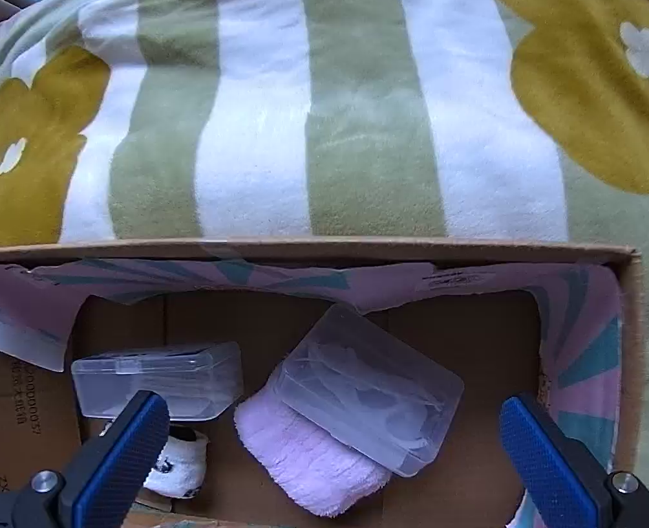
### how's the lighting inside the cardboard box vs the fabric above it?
dimmer inside the box

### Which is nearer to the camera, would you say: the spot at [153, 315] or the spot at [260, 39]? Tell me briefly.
The nearer one is the spot at [153, 315].

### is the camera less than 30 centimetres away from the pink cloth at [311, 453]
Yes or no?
Yes.

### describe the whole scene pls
An open cardboard box sits against a green and white striped blanket with mustard flowers. Inside it are two clear plastic containers, a fluffy pale pink cloth and a small white item with dark markings. Two blue-padded gripper fingers reach in from the bottom corners.

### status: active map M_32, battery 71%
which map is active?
M_32

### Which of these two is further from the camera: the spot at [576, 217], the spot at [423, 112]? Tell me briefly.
The spot at [423, 112].

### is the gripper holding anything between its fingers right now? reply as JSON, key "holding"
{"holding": false}

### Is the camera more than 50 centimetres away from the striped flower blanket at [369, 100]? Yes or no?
No.

